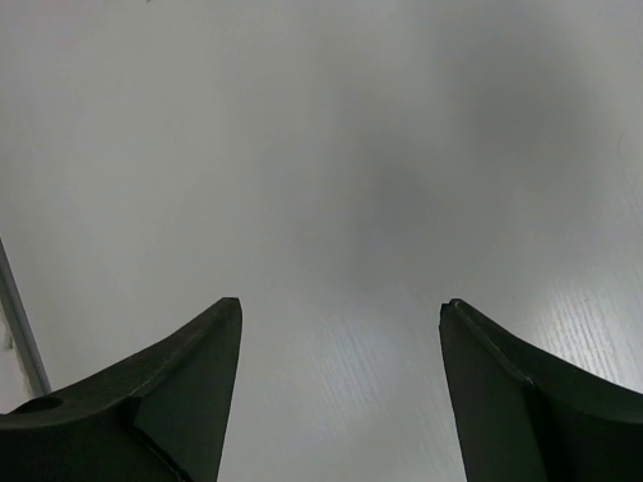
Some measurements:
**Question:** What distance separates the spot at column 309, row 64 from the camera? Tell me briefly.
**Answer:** Maybe 309mm.

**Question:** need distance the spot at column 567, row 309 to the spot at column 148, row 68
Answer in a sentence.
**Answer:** They're about 312mm apart.

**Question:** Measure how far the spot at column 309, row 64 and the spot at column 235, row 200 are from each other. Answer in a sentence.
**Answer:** They're about 100mm apart.

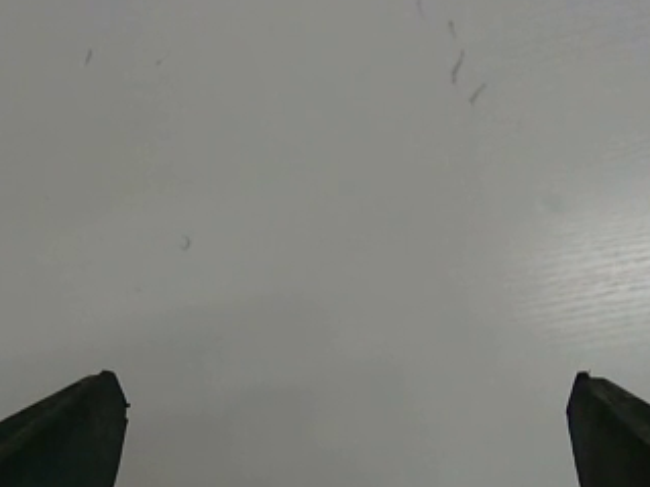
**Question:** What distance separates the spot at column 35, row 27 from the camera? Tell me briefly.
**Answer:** Maybe 454mm.

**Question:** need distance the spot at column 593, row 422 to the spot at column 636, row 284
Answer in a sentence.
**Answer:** They're about 290mm apart.

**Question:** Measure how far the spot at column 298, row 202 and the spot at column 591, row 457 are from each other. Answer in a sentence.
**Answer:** They're about 305mm apart.

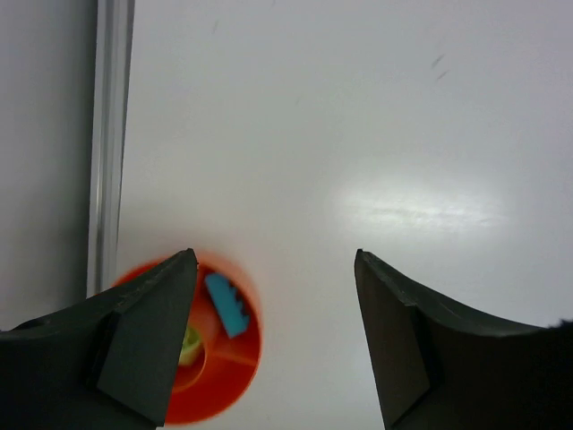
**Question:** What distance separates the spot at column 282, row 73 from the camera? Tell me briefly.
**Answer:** Maybe 382mm.

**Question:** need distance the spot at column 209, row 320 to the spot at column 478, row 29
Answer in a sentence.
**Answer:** They're about 420mm apart.

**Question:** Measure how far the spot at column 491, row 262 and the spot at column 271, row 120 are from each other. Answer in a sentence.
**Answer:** They're about 297mm apart.

